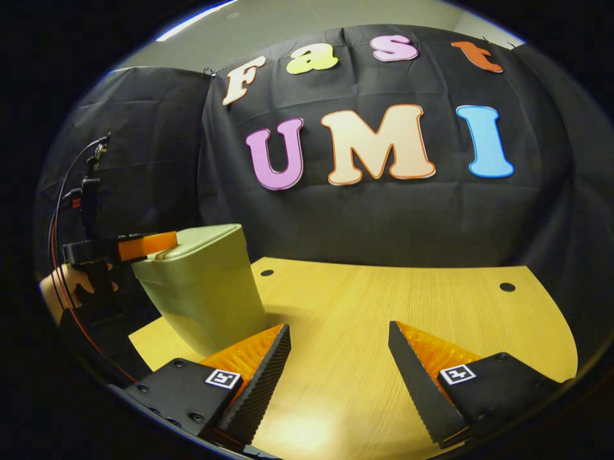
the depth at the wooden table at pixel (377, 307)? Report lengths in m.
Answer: about 0.461 m
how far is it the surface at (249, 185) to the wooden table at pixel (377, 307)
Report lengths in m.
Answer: about 0.755 m
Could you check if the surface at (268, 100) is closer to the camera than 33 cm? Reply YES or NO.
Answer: NO
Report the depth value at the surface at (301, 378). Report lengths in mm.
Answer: about 285 mm
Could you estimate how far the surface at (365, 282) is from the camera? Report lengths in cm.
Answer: about 59.0 cm
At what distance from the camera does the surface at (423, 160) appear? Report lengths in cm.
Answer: about 52.4 cm
